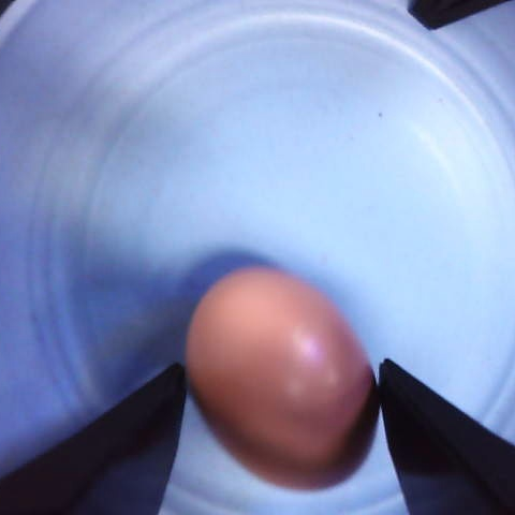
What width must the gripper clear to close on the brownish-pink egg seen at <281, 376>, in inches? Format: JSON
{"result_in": 1.6}

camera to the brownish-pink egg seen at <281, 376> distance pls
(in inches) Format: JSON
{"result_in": 4.3}

